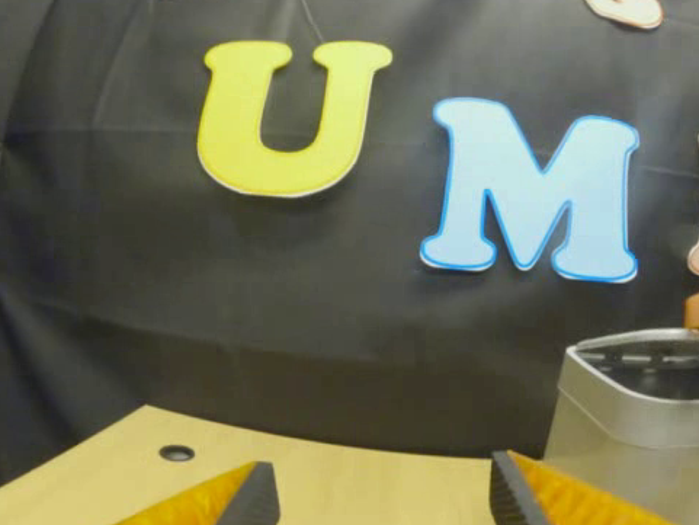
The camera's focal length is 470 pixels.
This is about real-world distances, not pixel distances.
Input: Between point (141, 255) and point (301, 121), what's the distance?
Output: The straight-line distance between point (141, 255) and point (301, 121) is 0.395 metres.
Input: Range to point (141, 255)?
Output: In camera coordinates, point (141, 255) has a depth of 0.786 metres.
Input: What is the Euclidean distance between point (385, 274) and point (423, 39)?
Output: As the crow flies, point (385, 274) to point (423, 39) is 0.492 metres.
